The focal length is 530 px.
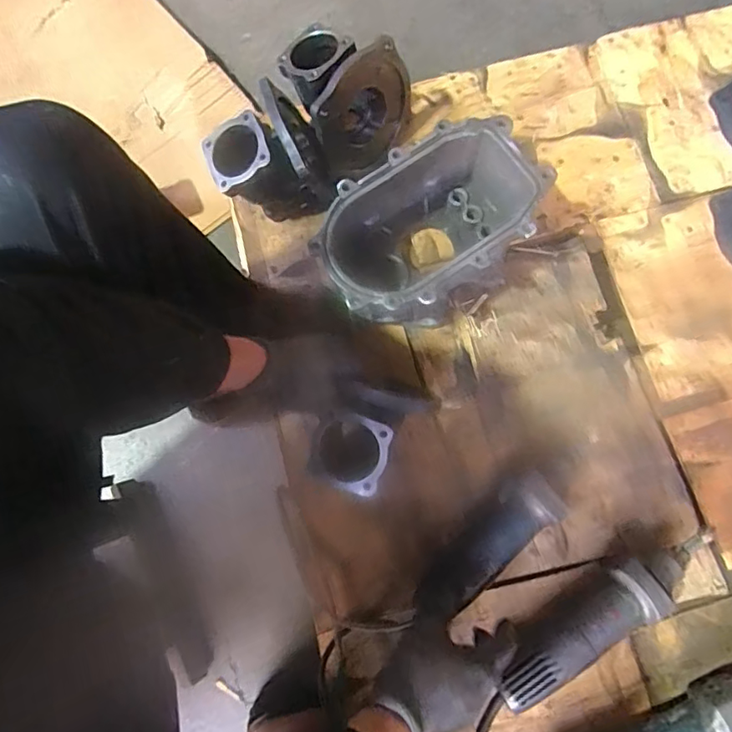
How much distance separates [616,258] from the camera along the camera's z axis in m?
0.70

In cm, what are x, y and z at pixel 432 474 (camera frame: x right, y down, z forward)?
(8.3, 13.5, 66.0)

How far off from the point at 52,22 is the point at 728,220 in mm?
1133

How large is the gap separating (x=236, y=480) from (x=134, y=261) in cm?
44.3

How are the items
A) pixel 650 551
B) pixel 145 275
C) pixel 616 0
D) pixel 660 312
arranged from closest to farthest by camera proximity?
1. pixel 145 275
2. pixel 650 551
3. pixel 660 312
4. pixel 616 0

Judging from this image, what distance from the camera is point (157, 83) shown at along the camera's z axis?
0.89 meters

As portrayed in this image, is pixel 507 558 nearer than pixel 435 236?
Yes

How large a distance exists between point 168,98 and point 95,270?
2.138 feet

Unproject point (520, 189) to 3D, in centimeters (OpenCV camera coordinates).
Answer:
(18.1, -20.8, 62.4)

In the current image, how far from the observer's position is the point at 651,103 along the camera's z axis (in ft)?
2.41

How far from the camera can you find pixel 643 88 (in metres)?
0.74

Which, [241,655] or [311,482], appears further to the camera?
[241,655]

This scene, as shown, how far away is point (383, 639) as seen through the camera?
0.59 metres

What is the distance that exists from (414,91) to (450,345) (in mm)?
374

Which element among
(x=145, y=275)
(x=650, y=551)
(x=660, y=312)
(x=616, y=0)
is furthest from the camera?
(x=616, y=0)

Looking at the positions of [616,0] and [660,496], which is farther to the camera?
[616,0]

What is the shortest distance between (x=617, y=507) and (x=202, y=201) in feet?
2.40

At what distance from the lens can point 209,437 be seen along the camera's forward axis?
0.78m

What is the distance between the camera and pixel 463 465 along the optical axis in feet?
2.17

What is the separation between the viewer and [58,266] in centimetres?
35.8

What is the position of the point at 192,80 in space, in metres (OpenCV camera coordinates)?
(-0.289, -0.475, 0.883)

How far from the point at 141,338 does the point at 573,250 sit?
22.07 inches

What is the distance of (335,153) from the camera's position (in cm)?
67.8
